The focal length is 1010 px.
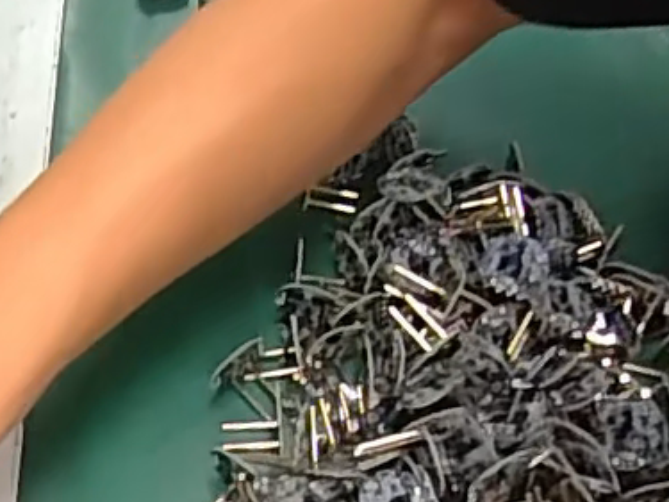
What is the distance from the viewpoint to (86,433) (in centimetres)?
34.5

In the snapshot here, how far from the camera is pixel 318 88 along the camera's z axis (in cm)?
33.1

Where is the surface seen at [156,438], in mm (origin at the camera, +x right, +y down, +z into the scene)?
(-63, 66, 348)

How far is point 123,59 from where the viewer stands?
47.3cm

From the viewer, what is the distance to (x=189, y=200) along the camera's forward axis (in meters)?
0.311

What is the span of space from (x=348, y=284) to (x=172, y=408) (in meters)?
0.085

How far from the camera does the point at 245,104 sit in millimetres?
317

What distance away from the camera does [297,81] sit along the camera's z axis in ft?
1.068

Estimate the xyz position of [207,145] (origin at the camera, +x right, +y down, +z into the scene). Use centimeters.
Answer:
(-4.0, -3.3, 31.0)

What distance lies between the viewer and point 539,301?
1.229ft

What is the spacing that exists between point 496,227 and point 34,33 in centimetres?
23.5

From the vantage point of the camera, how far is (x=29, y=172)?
0.419 m

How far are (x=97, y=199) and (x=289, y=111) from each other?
71 mm

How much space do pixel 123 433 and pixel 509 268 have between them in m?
0.151

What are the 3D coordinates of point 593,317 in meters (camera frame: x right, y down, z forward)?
(0.091, 0.024, 0.378)

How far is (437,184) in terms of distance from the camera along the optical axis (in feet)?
1.319
